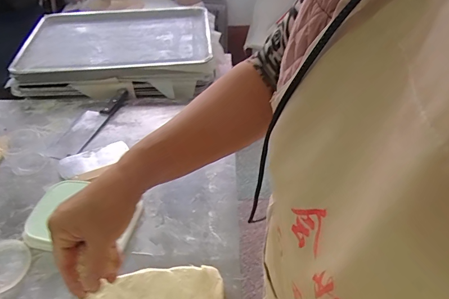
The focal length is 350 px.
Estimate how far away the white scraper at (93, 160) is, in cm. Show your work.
Edge pixels: (58, 172), (129, 148)
Real size across the line of sight ≈ 17.5 cm
Size in pixels = √((129 − 58)² + (172 − 148)²) = 75 px
Depth = focal length × real size ÷ size in pixels = 350 × 17.5 ÷ 75 = 81.7 cm
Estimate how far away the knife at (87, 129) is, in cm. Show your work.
Edge pixels: (125, 90), (57, 159)
Real size across the line of sight ≈ 25.5 cm
Size in pixels = √((125 − 57)² + (159 − 90)²) = 97 px
Depth = focal length × real size ÷ size in pixels = 350 × 25.5 ÷ 97 = 92.0 cm
